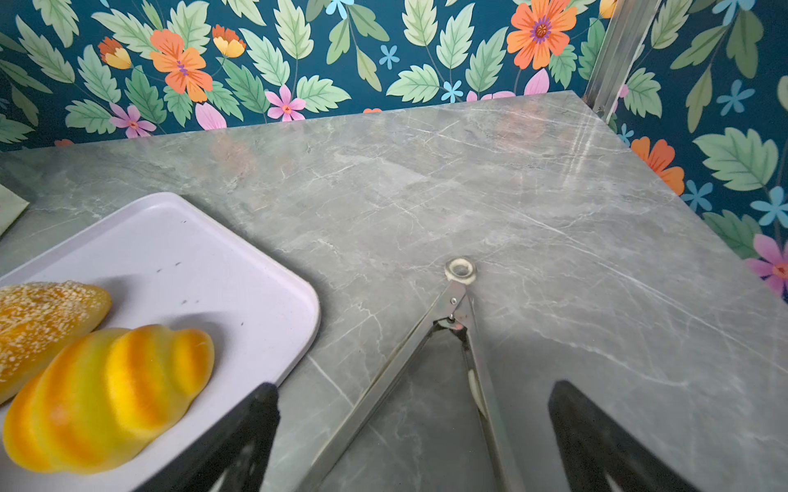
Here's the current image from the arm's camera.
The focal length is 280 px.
Depth from the camera, the tray near column 182, row 274 as reference: is the ridged croissant near column 121, row 383 farther or closer? Return JSON. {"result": "closer"}
From the ridged croissant near column 121, row 383, is the gripper toward the right or left edge of the image? Return JSON. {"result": "right"}
Looking at the image, are the gripper's fingertips to the left or to the right of the tray near column 182, row 274? Return JSON. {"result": "right"}
